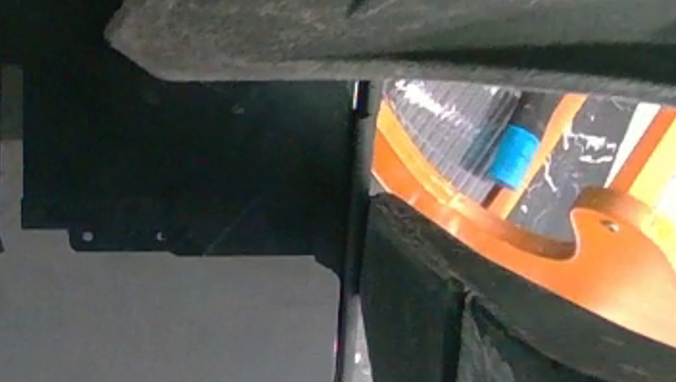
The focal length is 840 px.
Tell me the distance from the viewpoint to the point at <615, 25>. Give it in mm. 112
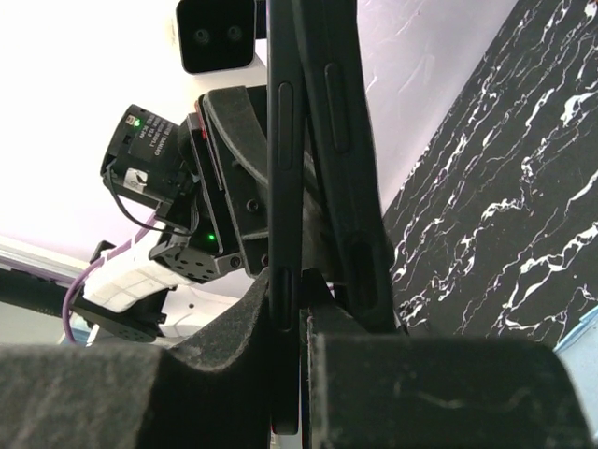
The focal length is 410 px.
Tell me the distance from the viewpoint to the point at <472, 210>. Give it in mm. 551
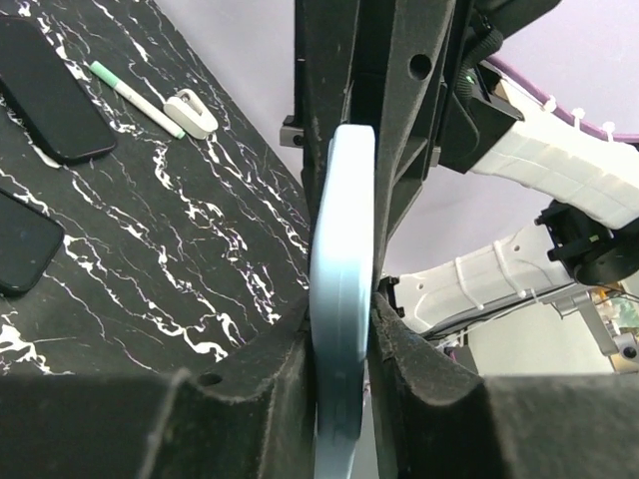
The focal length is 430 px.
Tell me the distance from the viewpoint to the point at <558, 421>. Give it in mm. 31
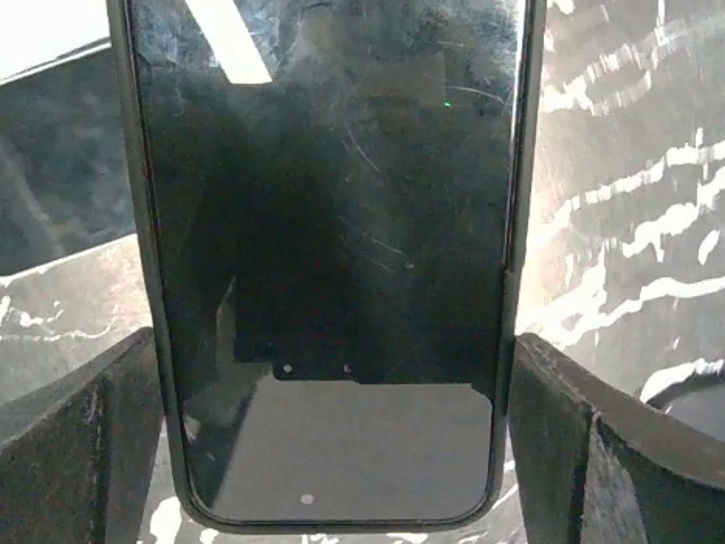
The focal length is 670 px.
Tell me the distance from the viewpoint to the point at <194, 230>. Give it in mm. 128
